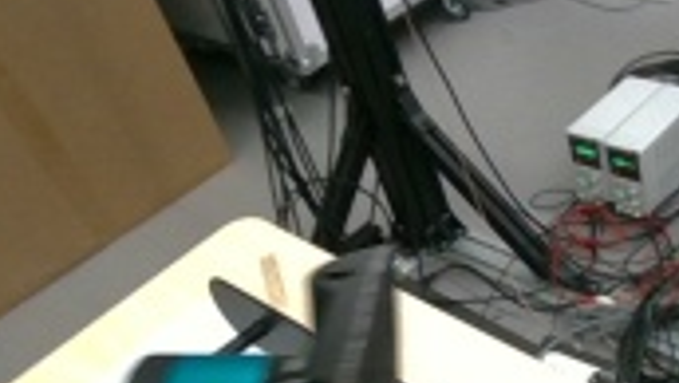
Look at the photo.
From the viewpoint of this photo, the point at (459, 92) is 2.09 m away.
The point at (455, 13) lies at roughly 2.44 m from the camera.
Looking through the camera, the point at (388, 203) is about 1.54 m away.
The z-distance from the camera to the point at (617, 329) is 1.27 m.
